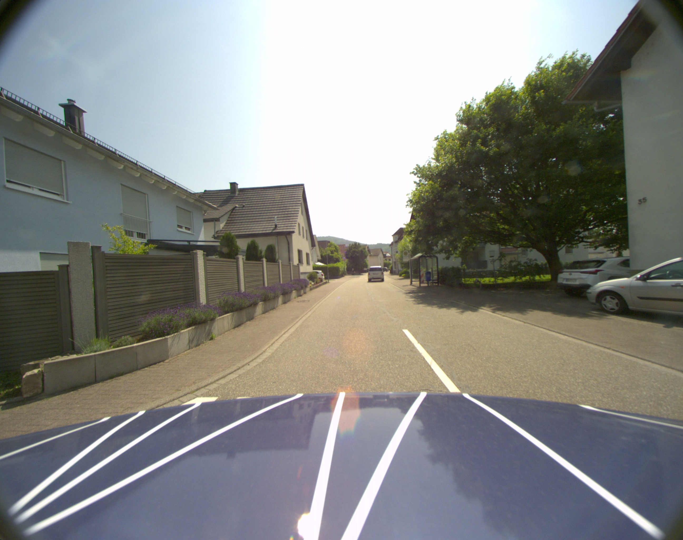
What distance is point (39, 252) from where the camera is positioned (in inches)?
267

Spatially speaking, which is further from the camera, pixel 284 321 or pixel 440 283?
pixel 440 283

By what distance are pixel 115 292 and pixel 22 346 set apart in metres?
1.31

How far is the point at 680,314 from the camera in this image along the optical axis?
4.86m

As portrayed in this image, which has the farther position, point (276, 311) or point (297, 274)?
point (297, 274)

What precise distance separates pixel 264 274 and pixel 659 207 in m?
13.0

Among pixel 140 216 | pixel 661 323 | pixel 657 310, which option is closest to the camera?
pixel 657 310

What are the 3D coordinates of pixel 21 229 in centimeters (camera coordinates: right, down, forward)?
(-859, -114, 641)

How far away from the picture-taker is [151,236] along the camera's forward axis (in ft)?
35.7

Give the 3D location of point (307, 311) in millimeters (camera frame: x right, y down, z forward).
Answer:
(-1453, 1596, 9800)

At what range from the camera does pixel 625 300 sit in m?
5.78

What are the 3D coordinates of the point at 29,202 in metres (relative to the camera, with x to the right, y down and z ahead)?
(-8.65, -1.94, 6.61)

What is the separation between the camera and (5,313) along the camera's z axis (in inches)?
145

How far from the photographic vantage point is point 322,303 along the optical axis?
1238cm

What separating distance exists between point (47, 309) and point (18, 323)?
39 centimetres

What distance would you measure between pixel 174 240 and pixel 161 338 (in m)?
10.1

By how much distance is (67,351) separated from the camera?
3955 millimetres

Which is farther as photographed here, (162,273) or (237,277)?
(237,277)

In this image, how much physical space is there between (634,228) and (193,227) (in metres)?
18.9

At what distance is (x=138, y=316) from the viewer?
4818 millimetres

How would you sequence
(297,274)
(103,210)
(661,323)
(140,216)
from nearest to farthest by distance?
1. (661,323)
2. (103,210)
3. (140,216)
4. (297,274)

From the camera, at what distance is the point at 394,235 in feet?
165

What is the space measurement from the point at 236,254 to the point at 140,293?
12.6 feet
